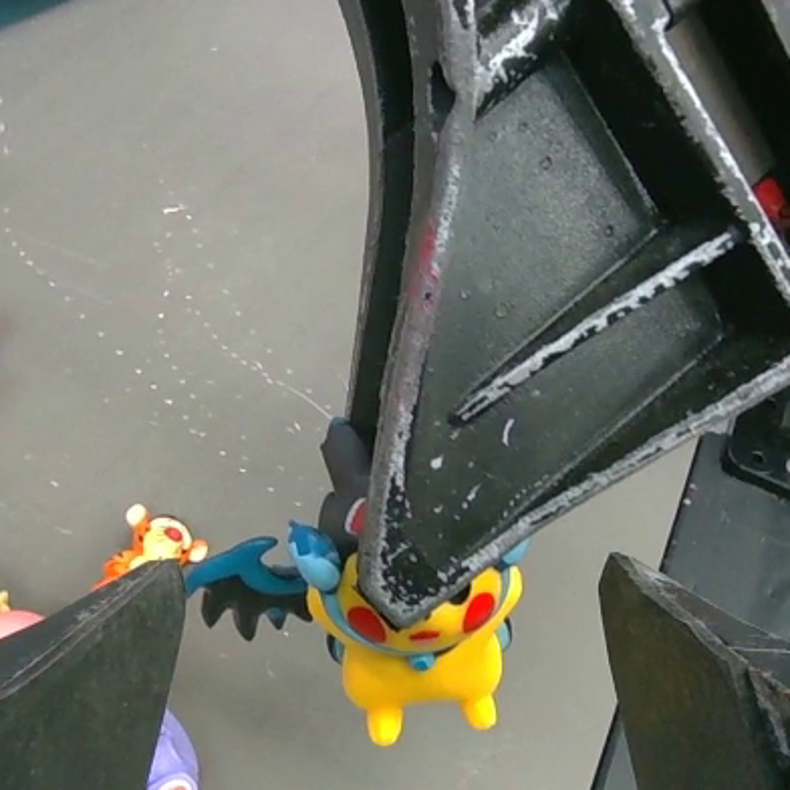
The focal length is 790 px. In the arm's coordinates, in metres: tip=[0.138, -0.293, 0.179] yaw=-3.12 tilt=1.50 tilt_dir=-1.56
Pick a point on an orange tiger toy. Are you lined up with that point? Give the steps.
Orange tiger toy: pixel (160, 537)
Spot straight below the gripper: (388, 578)
Error right in the image ≈ -0.071 m
Error up in the image ≈ 0.084 m
Image right, in the arm's axes = (cos(yaw), sin(yaw)) = (cos(-3.12), sin(-3.12)) = (-1.000, -0.022)
Image up, in the arm's axes = (-sin(yaw), cos(yaw)) = (0.022, -1.000)
Move = error right × image right + error up × image up = -0.071 × (-1.000, -0.022) + 0.084 × (0.022, -1.000) = (0.073, -0.082) m
New position = tip + move = (0.138, -0.293) + (0.073, -0.082) = (0.211, -0.375) m
Distance to move = √(0.073² + (-0.082)²) = 0.110 m
Lined up (within 0.02 m)? 0.110 ≥ 0.02, so no
